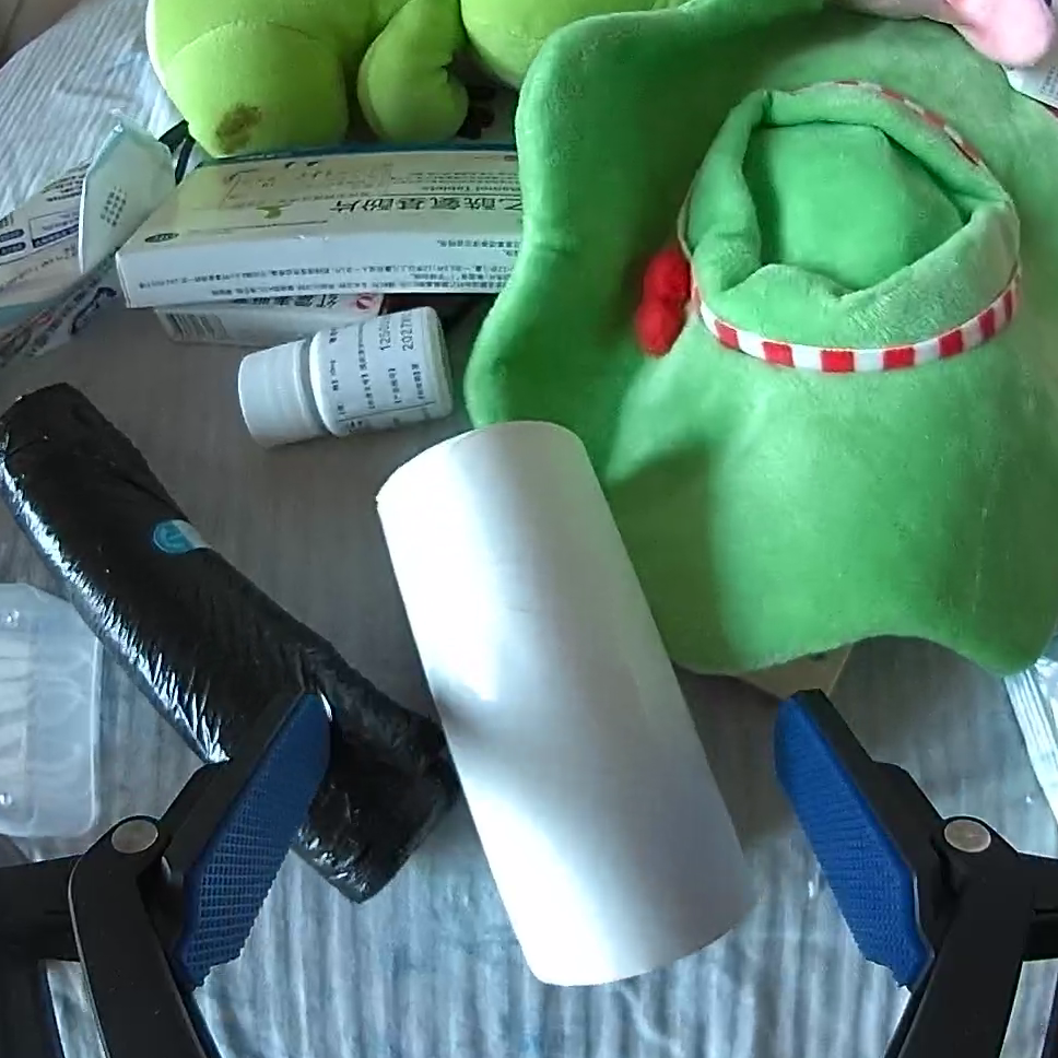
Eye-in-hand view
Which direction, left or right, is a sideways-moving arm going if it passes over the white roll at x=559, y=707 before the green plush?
Right

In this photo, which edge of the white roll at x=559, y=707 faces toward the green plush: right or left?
Right

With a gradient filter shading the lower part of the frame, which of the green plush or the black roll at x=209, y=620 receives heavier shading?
The black roll

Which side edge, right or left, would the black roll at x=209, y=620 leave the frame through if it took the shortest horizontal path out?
Left

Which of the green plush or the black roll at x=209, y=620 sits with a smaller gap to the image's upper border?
The green plush

